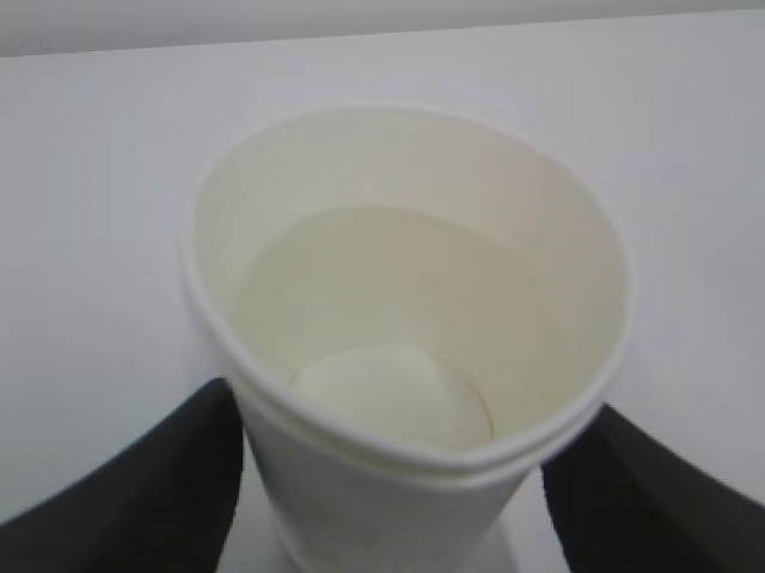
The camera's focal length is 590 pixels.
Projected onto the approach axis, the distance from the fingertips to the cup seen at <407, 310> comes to 37 mm.
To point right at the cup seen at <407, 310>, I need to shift 4 mm to the right and 7 mm up.
